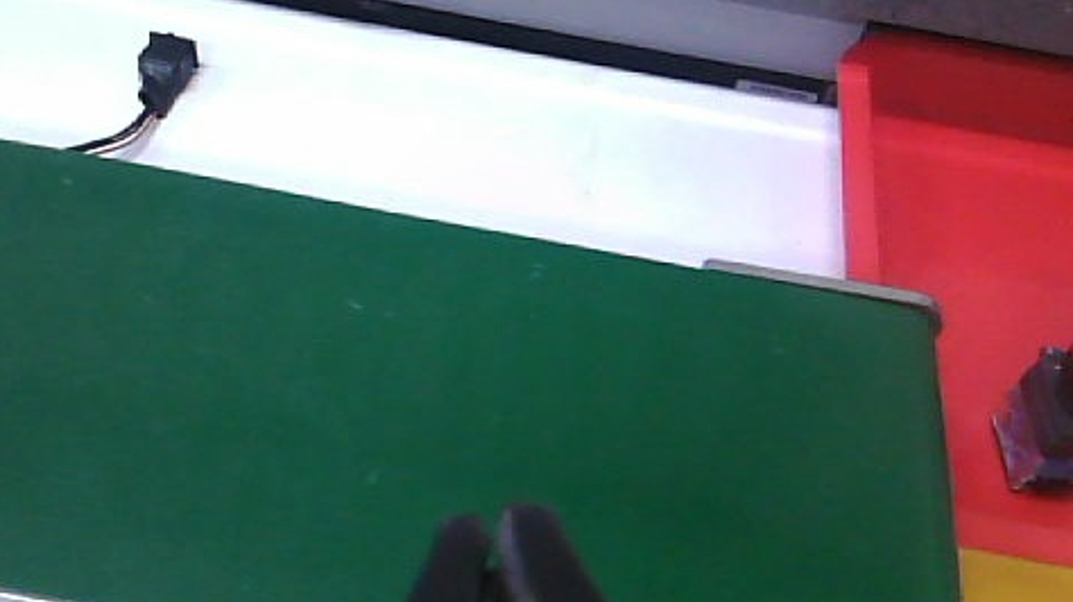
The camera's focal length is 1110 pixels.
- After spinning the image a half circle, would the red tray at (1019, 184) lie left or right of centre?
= left
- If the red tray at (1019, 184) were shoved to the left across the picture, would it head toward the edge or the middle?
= the middle
